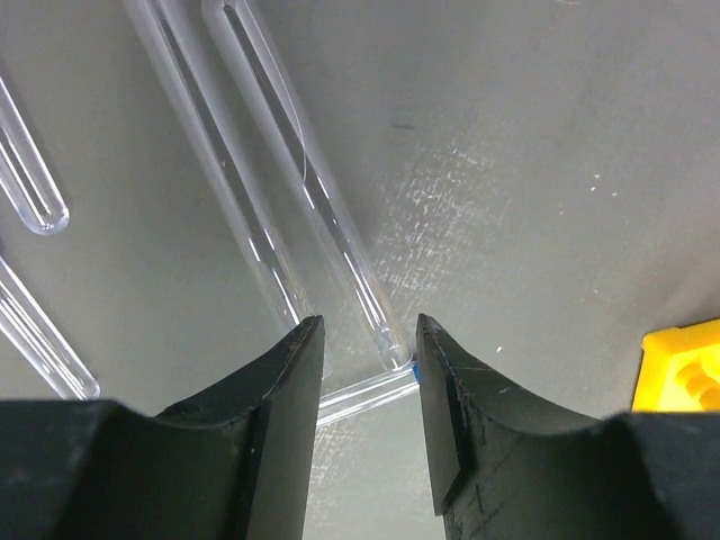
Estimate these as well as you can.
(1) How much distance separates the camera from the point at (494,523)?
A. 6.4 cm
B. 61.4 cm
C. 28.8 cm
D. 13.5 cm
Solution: A.
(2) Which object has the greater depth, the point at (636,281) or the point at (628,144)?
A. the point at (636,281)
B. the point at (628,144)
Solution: A.
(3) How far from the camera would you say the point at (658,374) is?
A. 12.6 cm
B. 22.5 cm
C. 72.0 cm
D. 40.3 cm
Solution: B.
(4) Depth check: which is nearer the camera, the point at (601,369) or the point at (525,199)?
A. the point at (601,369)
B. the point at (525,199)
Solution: B.
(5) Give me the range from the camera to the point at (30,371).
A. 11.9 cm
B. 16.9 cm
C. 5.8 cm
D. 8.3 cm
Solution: B.
